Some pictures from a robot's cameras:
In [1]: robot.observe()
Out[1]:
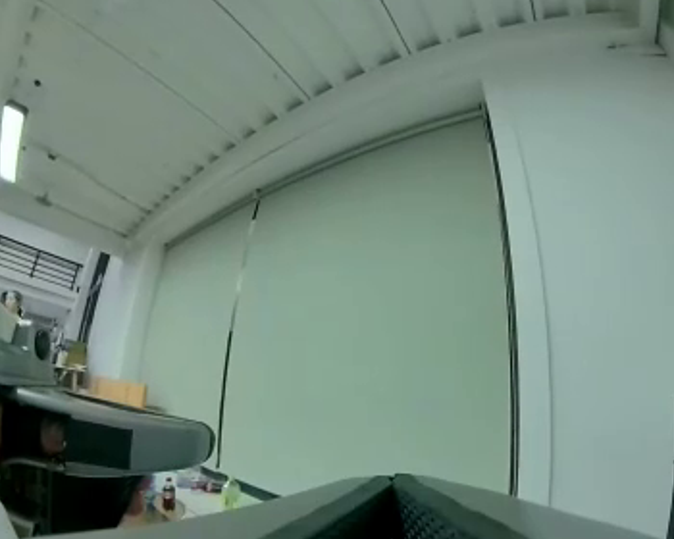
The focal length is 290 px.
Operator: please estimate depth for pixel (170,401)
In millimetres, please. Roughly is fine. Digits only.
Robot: 2229
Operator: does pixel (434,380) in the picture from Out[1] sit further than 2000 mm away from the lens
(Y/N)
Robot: N
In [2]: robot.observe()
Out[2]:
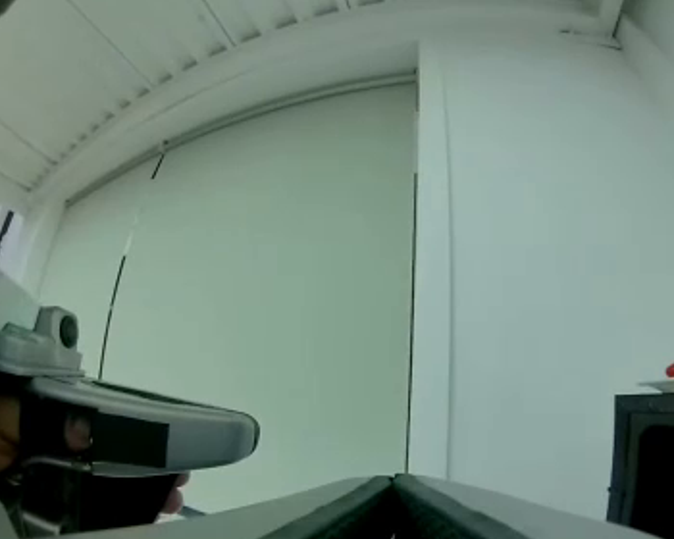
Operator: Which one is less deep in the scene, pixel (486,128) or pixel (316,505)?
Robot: pixel (316,505)
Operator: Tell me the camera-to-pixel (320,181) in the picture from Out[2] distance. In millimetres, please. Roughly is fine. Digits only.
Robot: 1263
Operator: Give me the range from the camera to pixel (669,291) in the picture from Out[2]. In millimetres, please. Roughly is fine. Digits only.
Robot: 473
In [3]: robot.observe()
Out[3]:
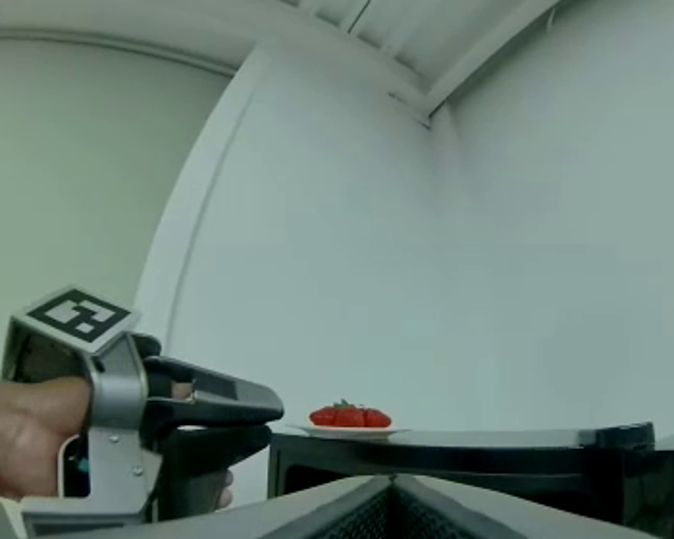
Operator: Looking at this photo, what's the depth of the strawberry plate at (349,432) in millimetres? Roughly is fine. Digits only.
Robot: 268
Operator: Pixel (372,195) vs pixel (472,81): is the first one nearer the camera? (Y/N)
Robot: Y
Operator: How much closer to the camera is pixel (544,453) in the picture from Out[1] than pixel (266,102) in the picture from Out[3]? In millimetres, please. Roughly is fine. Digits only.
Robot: 556
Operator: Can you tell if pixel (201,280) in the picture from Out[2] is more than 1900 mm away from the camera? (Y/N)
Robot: N
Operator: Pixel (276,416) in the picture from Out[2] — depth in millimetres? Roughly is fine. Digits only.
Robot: 938
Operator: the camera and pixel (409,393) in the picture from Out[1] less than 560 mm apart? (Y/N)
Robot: N
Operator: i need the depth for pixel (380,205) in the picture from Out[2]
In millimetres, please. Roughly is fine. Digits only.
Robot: 1114
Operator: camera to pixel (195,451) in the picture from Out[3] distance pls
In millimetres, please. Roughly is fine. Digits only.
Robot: 166
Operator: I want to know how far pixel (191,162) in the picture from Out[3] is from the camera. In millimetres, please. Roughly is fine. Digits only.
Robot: 871
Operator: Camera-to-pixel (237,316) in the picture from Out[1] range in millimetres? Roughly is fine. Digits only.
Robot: 1946
